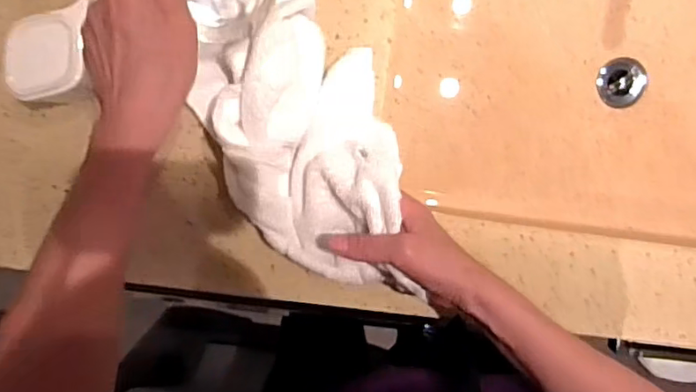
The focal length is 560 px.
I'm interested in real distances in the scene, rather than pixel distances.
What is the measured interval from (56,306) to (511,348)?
33.4cm

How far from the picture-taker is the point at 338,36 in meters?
0.57

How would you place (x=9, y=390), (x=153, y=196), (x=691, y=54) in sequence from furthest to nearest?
(x=691, y=54) > (x=153, y=196) > (x=9, y=390)

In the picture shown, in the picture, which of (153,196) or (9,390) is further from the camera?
(153,196)

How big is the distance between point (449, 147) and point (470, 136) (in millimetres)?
28

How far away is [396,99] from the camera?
682 mm

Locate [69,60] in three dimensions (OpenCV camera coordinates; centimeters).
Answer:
(-23.4, -11.4, 48.3)

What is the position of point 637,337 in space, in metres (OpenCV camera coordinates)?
(0.321, 0.157, 0.608)

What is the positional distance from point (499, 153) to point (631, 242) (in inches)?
7.26

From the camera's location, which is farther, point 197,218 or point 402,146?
point 402,146

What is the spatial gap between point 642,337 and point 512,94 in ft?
1.04

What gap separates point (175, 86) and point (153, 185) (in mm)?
199

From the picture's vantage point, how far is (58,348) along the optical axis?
1.121ft

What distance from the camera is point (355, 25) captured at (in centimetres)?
56.5

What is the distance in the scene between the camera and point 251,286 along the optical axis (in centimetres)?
59.8

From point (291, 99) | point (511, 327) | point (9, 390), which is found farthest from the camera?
point (291, 99)

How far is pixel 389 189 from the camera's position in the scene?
1.581ft

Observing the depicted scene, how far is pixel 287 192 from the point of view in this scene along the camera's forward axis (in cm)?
55.0

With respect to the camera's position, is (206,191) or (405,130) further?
(405,130)

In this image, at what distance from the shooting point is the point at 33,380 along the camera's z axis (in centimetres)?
32.8

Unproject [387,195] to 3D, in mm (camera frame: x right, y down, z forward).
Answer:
(34, -1, 482)

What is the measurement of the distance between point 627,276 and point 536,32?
0.30 m

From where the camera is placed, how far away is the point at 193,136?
0.58 metres
